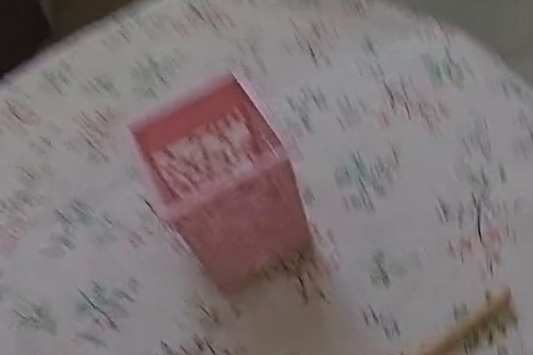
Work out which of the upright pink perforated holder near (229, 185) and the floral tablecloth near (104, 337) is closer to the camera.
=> the upright pink perforated holder
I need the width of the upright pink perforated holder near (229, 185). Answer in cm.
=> ~6.6 cm
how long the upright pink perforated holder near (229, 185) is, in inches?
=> ~4.4 in
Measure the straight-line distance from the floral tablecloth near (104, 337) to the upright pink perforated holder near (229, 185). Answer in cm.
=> ~15.2 cm
